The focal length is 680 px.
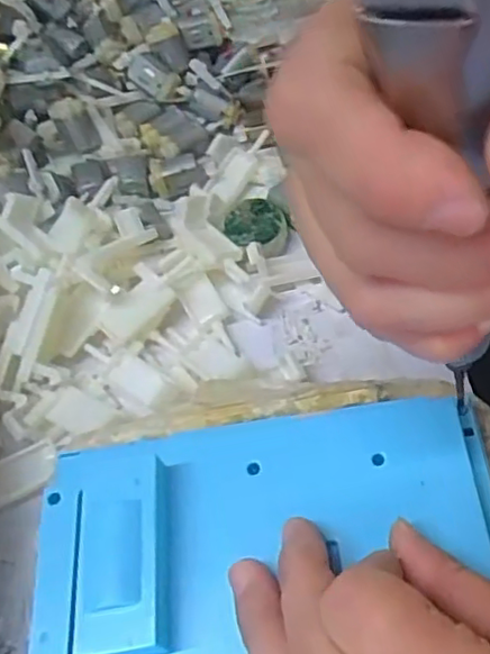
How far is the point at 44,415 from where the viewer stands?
32.2 cm

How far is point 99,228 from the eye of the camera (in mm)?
351

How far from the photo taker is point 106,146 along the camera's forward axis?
392mm

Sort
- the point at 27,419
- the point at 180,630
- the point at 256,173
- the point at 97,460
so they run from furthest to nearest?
the point at 256,173 → the point at 27,419 → the point at 97,460 → the point at 180,630

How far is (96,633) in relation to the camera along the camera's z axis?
0.691 feet

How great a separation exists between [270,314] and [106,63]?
19.3 centimetres

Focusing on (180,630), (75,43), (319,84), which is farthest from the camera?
(75,43)

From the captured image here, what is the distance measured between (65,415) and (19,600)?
77mm

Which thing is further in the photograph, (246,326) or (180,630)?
(246,326)

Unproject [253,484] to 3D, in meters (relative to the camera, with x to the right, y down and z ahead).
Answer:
(0.004, 0.055, 0.241)

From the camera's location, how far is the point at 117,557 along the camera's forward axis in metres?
0.221

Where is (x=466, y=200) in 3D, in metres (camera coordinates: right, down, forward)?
(0.043, -0.025, 0.125)

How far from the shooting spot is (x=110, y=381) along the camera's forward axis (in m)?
0.330

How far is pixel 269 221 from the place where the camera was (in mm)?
352

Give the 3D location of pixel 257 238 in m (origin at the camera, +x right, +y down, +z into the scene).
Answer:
(0.008, -0.045, 0.347)

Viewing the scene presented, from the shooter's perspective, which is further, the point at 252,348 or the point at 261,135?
the point at 261,135

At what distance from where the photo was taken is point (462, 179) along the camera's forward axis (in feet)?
0.404

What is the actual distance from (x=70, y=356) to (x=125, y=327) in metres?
0.030

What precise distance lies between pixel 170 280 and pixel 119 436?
0.289 ft

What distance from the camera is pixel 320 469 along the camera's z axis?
240 millimetres

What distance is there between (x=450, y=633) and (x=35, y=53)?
0.363 m

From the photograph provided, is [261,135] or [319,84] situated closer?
[319,84]

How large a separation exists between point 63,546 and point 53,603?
18mm
